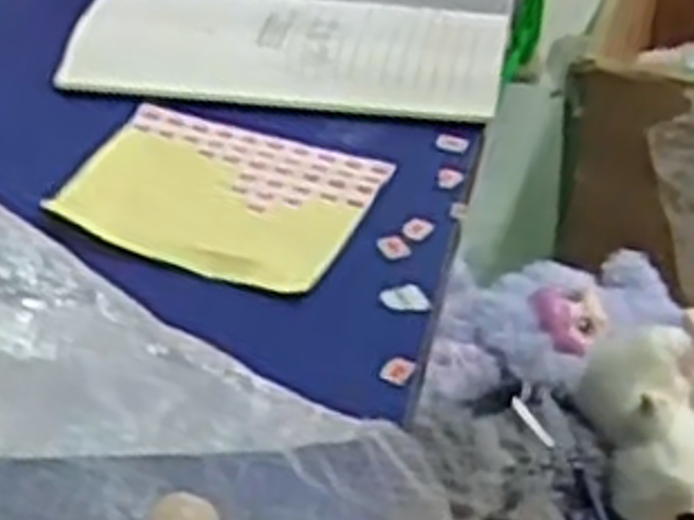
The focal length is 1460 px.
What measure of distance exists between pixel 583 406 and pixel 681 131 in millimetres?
231

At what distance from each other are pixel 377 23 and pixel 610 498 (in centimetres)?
32.0

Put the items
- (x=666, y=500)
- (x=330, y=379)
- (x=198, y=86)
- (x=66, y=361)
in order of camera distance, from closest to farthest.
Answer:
(x=66, y=361) < (x=330, y=379) < (x=198, y=86) < (x=666, y=500)

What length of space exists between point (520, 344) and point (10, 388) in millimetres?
560

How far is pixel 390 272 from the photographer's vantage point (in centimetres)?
56.6

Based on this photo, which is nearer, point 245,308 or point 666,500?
point 245,308

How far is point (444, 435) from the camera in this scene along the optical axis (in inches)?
33.09

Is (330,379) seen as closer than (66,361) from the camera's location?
No

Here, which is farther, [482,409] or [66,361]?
[482,409]

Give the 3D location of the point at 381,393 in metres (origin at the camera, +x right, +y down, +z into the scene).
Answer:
(0.012, 0.047, 0.515)

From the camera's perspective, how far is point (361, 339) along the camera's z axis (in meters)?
0.533

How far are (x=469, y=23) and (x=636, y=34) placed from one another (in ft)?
2.845

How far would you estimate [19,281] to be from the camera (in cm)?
46.1

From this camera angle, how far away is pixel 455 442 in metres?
0.842

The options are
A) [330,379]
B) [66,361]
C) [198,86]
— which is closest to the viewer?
[66,361]

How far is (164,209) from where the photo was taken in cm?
58.2

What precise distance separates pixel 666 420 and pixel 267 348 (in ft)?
1.237

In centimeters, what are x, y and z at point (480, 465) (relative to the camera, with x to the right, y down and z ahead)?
(7.7, 11.8, 83.7)

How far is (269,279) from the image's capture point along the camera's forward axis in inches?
21.94

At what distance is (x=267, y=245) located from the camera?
22.37 inches

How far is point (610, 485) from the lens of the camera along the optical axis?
2.784 ft

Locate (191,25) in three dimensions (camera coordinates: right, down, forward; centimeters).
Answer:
(-7.3, -11.0, 69.3)

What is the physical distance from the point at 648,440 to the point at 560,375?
83mm
